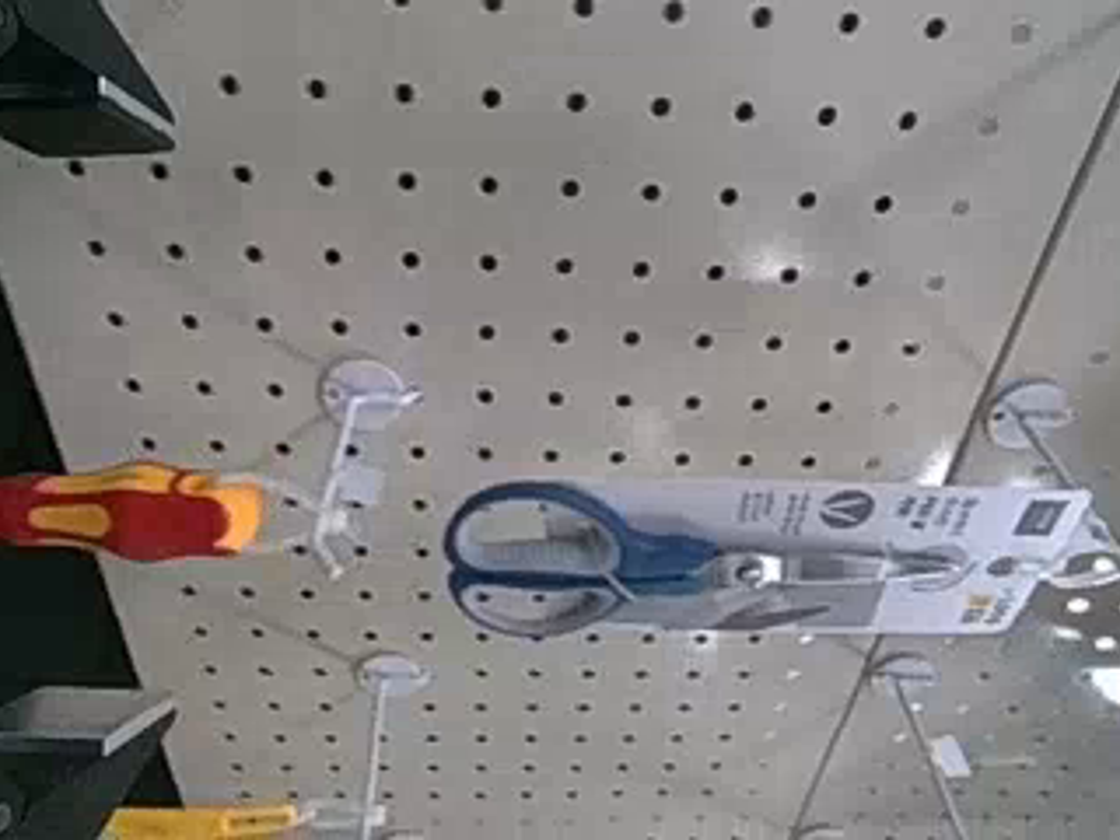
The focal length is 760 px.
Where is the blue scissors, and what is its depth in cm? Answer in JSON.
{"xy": [652, 568], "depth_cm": 24.1}
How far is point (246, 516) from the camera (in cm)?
24.6
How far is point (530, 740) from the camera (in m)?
0.446
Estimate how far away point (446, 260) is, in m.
0.284
